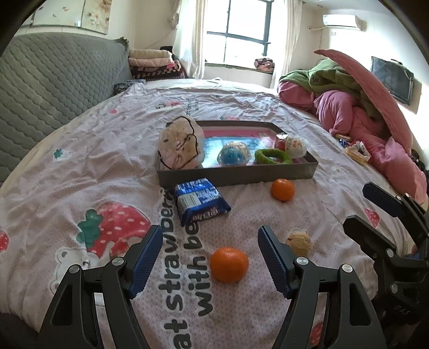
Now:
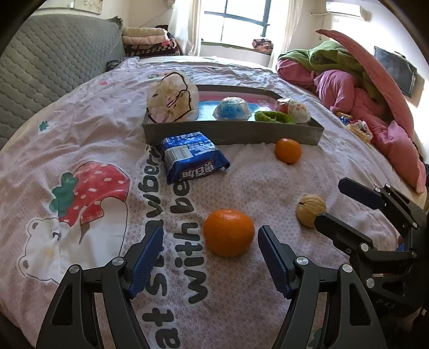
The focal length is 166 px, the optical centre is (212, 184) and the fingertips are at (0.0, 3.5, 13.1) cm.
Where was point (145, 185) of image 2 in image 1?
[162, 226]
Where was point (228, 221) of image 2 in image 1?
[228, 255]
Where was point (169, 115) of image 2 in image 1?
[179, 159]
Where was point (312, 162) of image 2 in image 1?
[304, 197]
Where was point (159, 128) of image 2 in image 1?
[171, 174]
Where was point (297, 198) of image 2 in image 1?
[287, 233]
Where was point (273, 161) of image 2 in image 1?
[269, 201]
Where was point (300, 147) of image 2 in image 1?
[293, 186]
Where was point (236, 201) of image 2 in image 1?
[235, 239]
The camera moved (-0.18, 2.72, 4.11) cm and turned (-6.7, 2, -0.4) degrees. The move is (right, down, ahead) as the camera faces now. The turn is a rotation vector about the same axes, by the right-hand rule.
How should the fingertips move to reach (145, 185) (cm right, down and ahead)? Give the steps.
In image 1: (162, 226)
Lens distortion: too large to triangulate
Depth by eye ≈ 15.2 cm
Right of the camera ≈ -6.5 cm
Down from the camera ≈ 0.1 cm
From the fingertips = (right, down, depth) − fingertips = (-6.5, 0.1, 15.2) − (0.0, 3.5, 13.1) = (-6.5, -3.4, 2.1) cm
Between the fingers? no
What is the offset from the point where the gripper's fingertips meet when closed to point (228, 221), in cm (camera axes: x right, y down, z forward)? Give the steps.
In image 1: (228, 255)
Lens distortion: too large to triangulate
Depth by eye ≈ 11.6 cm
Right of the camera = (x − centre x) × depth / focal length = (228 − 212) × 11.6 / 166 = 1.1 cm
Down from the camera = (y − centre y) × depth / focal length = (221 − 184) × 11.6 / 166 = 2.6 cm
From the fingertips = (right, down, depth) − fingertips = (1.1, 2.6, 11.6) − (0.0, 3.5, 13.1) = (1.1, -0.9, -1.5) cm
Between the fingers? maybe
